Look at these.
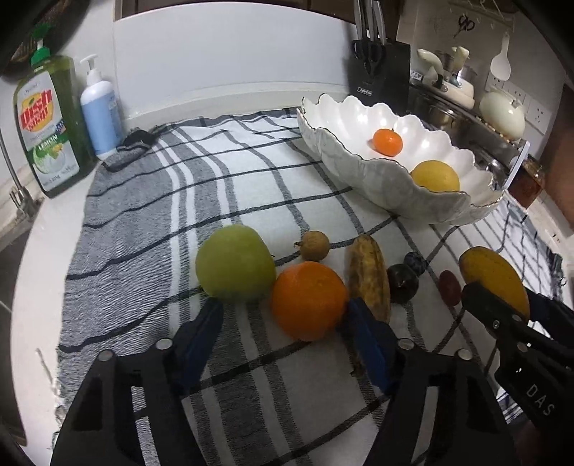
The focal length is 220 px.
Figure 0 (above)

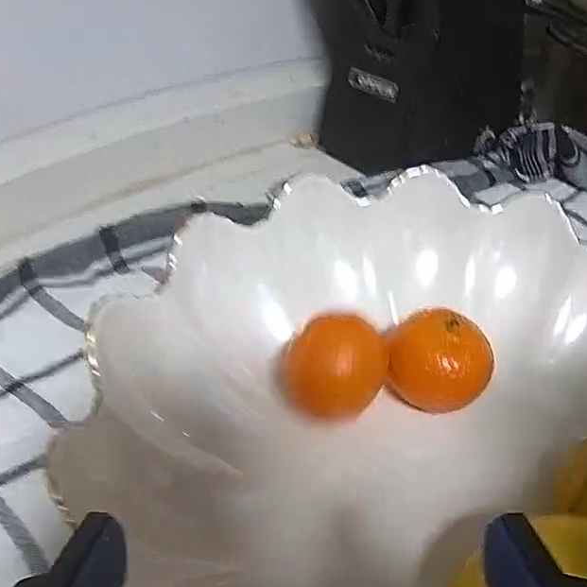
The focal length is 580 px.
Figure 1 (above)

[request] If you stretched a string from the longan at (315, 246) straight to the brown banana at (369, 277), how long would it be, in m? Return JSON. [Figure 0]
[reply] {"estimate_m": 0.045}
